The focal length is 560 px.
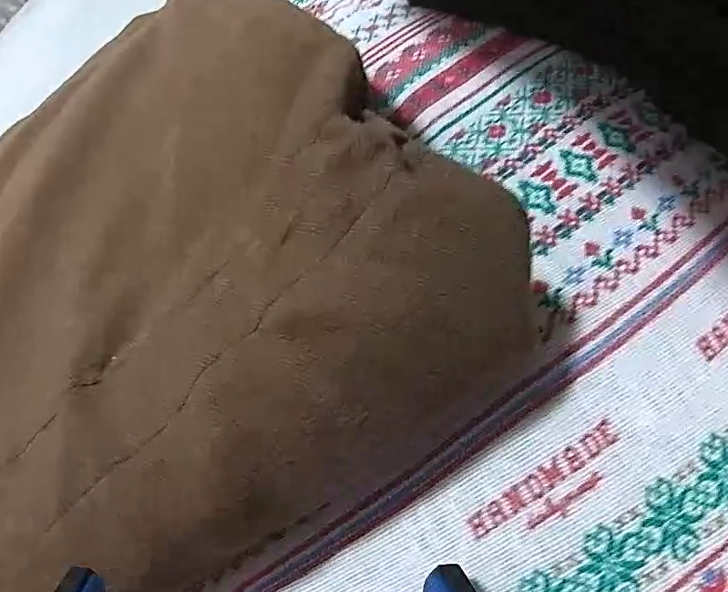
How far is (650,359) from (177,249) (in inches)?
5.08

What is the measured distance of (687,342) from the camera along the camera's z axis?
114mm

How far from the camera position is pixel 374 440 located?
4.54 inches

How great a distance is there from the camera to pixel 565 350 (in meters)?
0.125

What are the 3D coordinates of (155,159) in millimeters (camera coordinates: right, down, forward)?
(-70, -50, 180)

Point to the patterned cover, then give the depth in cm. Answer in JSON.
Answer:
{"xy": [629, 517], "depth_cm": 9.9}

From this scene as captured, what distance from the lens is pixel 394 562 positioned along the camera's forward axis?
0.114 meters

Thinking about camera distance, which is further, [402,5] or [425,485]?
[402,5]

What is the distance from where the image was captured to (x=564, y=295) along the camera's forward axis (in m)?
0.133

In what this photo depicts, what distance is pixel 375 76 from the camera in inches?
8.42

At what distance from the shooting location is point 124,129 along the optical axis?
198 mm

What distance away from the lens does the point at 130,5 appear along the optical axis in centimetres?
47.7

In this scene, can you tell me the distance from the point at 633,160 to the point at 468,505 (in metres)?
0.107

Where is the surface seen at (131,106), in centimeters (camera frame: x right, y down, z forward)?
(-8.9, -8.2, 20.4)

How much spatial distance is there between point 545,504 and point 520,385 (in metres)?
0.029

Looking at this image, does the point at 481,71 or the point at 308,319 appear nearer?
the point at 308,319

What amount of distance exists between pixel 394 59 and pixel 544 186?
9.7cm
